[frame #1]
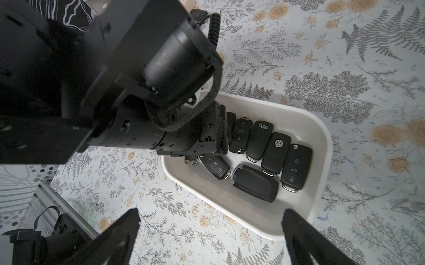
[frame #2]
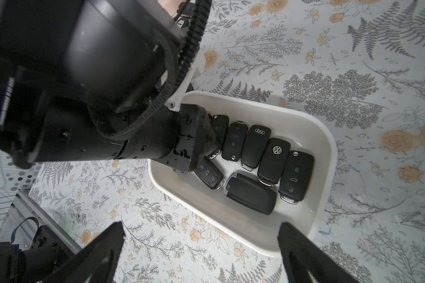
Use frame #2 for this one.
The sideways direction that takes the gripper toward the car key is right.
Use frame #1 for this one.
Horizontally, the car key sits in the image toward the right.
